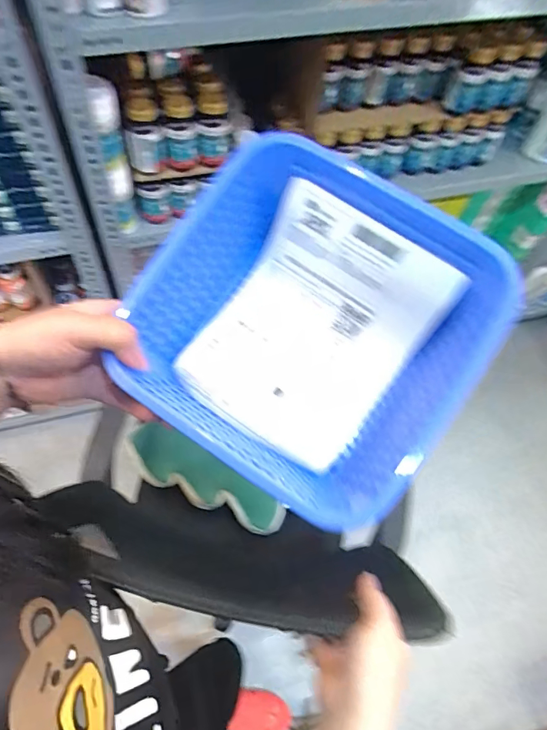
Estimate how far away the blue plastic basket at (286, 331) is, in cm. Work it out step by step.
Opposite edges: (172, 230), (454, 419)
Real size: about 25.9 cm
Size in pixels = sqrt((454 - 172)^2 + (419 - 230)^2) = 339 px
Focal length: about 430 px
Distance = focal length * real size / size in pixels = 430 * 25.9 / 339 = 32.9 cm
